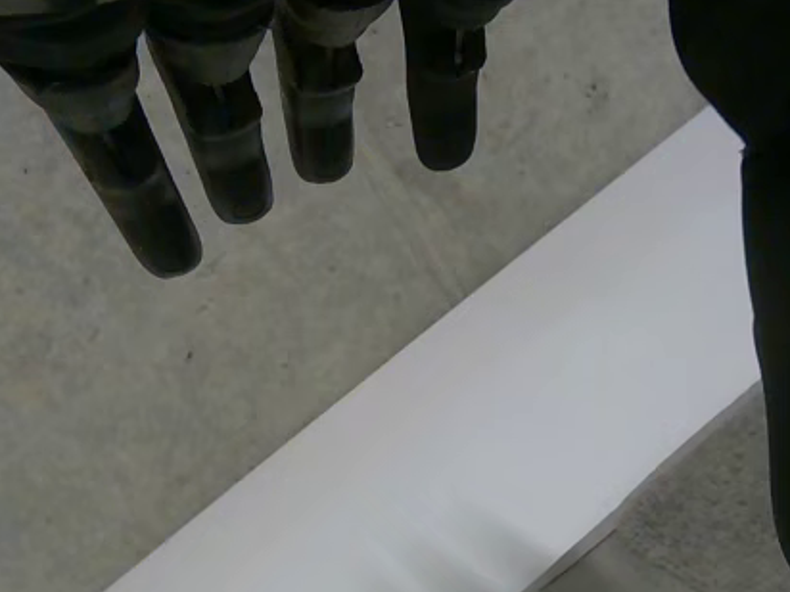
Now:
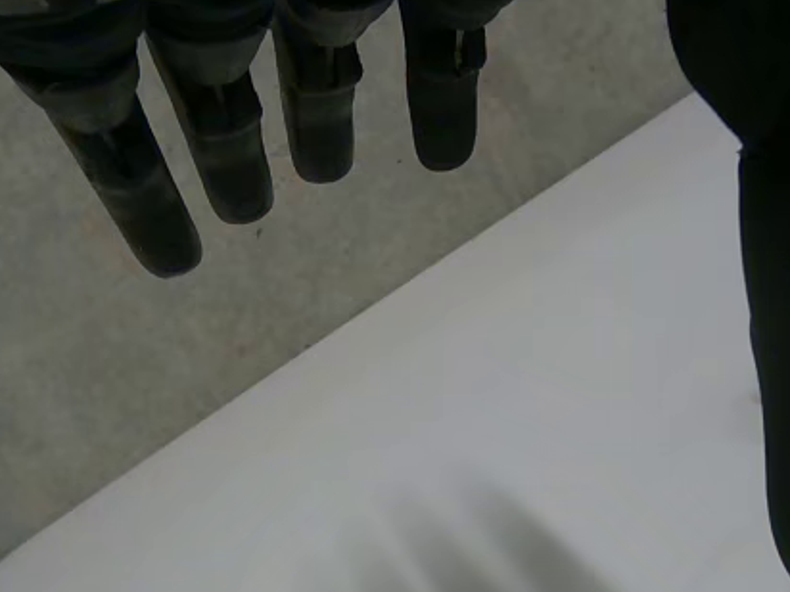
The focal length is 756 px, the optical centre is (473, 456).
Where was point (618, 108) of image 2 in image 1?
[551, 194]
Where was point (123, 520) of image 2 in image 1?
out of view
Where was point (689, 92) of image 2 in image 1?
[620, 172]
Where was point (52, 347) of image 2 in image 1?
out of view
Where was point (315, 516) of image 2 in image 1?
out of view
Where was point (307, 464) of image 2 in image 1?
out of view
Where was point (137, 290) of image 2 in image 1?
[61, 429]
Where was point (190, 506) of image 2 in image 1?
out of view
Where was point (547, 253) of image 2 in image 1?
[494, 359]
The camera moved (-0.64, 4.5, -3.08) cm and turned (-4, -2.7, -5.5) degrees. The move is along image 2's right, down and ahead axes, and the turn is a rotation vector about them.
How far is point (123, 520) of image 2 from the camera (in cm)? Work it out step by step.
In image 1: out of view, so can't triangulate
Estimated depth ~ 53.0 cm
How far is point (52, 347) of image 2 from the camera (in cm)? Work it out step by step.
In image 1: out of view, so can't triangulate
Estimated depth ~ 57.8 cm
